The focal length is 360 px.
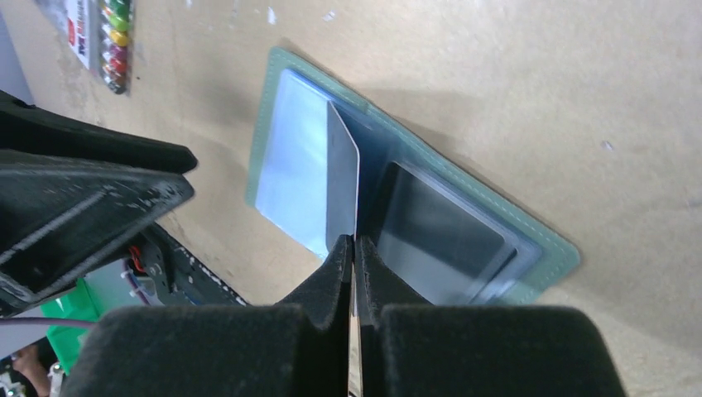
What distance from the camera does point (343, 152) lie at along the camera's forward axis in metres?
0.158

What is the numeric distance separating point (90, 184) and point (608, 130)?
19.8cm

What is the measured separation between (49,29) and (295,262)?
36.0 centimetres

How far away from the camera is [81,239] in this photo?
163 mm

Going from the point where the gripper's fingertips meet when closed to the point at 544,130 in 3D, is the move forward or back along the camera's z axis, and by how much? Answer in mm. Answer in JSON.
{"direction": "back", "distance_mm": 31}

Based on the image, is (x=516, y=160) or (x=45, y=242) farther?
(x=45, y=242)

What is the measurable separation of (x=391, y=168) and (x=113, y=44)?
0.244 metres

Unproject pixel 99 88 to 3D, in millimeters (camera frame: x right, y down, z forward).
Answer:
(-244, -109, 335)

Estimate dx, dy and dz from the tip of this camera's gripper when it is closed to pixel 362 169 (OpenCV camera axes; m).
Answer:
(0.004, -0.032, 0.019)

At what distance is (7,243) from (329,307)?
15.7 cm

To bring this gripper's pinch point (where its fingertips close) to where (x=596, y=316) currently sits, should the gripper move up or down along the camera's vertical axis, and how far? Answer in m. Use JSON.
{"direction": "down", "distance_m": 0.026}

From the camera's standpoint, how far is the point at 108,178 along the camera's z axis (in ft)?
0.512

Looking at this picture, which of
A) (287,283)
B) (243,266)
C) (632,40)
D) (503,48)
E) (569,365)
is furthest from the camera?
(243,266)

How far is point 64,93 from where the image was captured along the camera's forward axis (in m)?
0.401

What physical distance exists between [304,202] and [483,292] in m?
0.108

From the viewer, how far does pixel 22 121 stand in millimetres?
165

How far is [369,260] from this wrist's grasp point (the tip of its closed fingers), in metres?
0.040

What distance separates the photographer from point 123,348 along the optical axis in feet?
0.104

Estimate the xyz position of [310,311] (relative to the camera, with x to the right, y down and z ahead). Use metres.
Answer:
(-0.010, 0.022, 0.074)

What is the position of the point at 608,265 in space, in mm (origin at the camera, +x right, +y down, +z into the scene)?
(87, 21, 123)

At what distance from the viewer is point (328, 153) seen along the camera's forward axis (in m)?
0.176

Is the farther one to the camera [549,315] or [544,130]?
[544,130]

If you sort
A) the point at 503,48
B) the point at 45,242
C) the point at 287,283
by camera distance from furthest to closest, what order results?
1. the point at 287,283
2. the point at 45,242
3. the point at 503,48

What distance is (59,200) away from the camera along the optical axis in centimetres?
15.2

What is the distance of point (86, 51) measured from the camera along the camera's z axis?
28.4 cm

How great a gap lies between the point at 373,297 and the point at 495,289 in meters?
0.089
